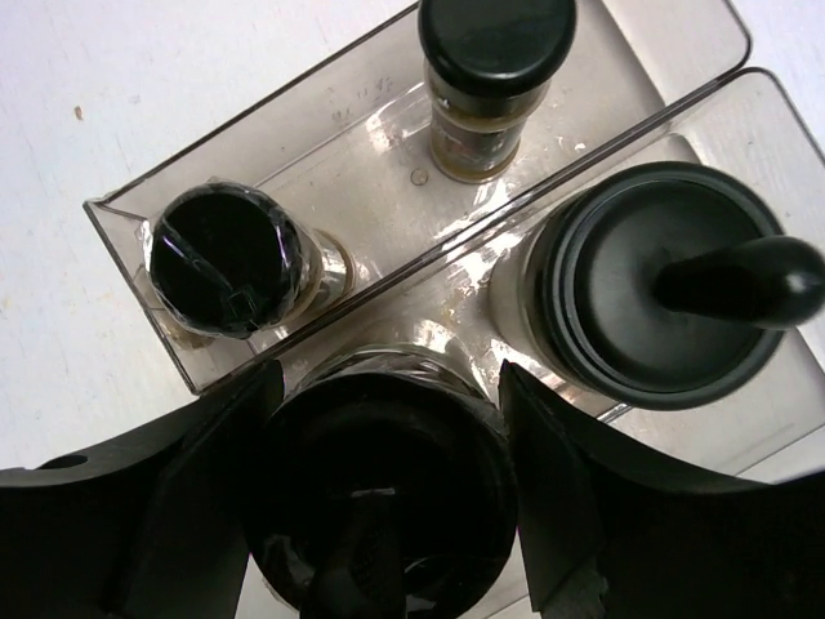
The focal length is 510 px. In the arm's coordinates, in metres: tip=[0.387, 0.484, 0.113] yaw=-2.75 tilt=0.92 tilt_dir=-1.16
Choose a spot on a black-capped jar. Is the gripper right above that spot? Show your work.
Black-capped jar: at (236, 270)
Where the gripper would land: (391, 373)
Offset right in the picture ≈ -0.039 m
Offset up in the picture ≈ 0.028 m
Picture right, in the arm's axes = (cos(yaw), sin(yaw)) = (cos(-2.75), sin(-2.75)) = (-0.924, -0.382)
Picture up, in the arm's axes = (-sin(yaw), cos(yaw)) = (0.382, -0.924)
Move = offset right × picture right + offset up × picture up = -0.039 × (-0.924, -0.382) + 0.028 × (0.382, -0.924) = (0.047, -0.011) m
New position = tip + move = (0.387, 0.484) + (0.047, -0.011) = (0.434, 0.473) m
Distance to move = √(0.047² + (-0.011)²) = 0.048 m
Lined up (within 0.02 m)? 0.048 ≥ 0.02, so no
